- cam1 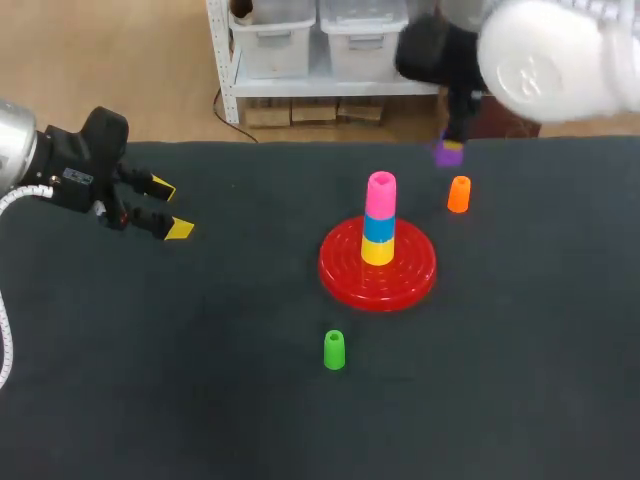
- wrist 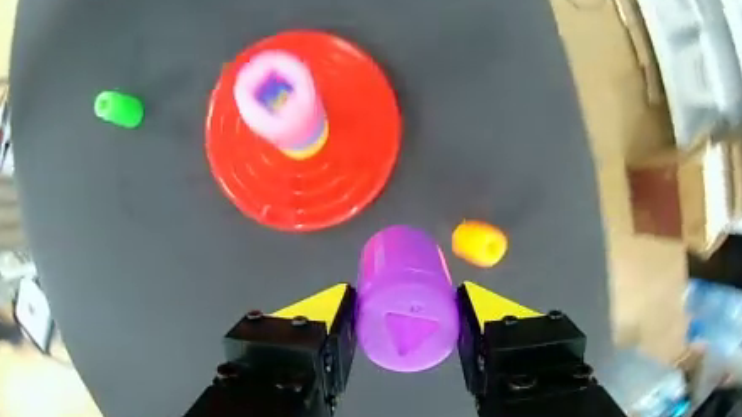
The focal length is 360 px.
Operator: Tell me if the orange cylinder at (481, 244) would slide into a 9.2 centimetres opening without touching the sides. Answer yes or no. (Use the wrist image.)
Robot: Yes
